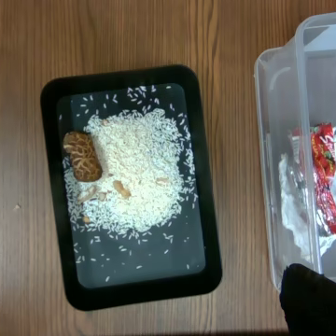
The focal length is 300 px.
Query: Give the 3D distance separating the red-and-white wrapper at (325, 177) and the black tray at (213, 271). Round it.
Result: 18 cm.
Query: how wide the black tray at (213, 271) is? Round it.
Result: 20 cm.
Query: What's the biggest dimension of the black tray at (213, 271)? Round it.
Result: 29 cm.
